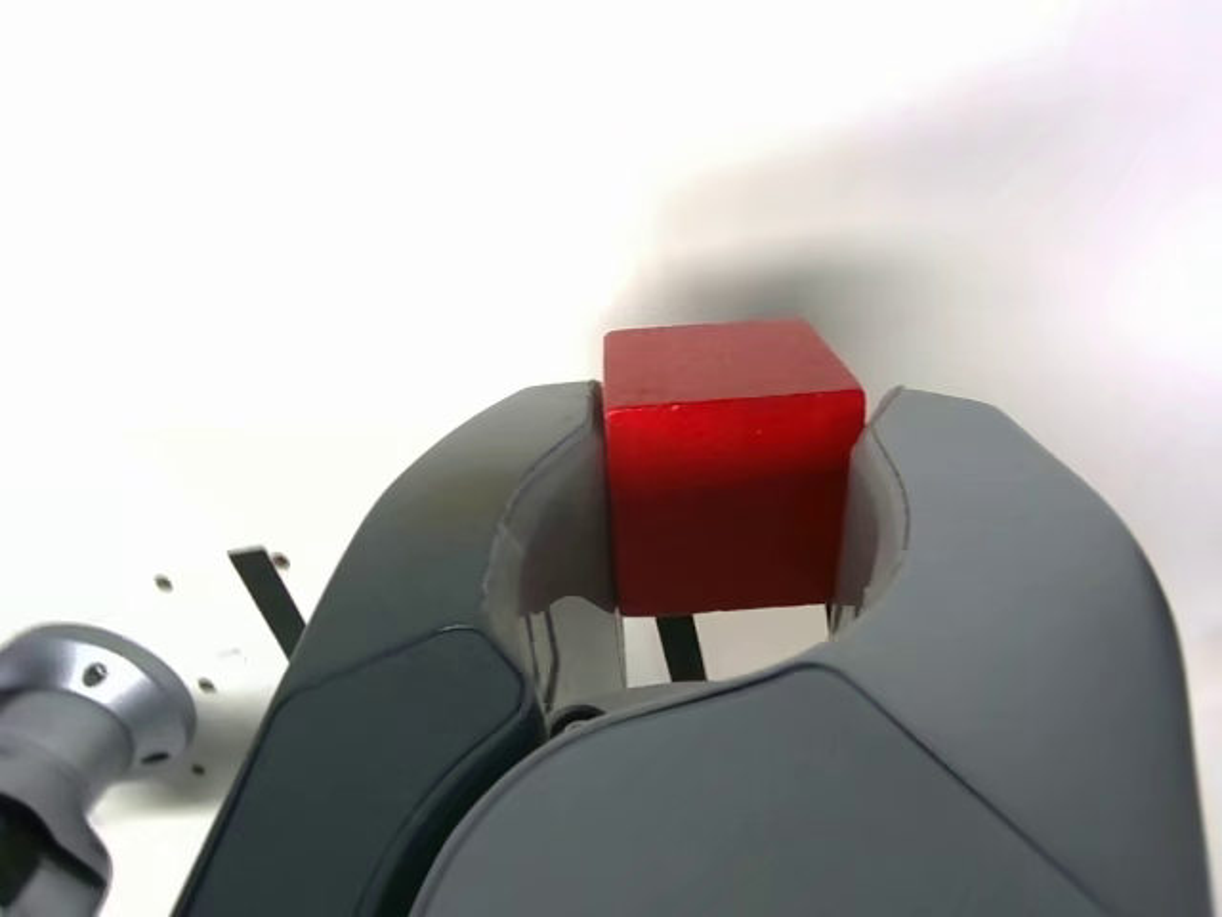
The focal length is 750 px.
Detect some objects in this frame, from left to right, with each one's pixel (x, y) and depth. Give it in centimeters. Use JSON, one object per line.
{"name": "black tape strip", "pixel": [254, 566], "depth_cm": 35.4}
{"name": "black tape strip", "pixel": [678, 635], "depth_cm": 35.9}

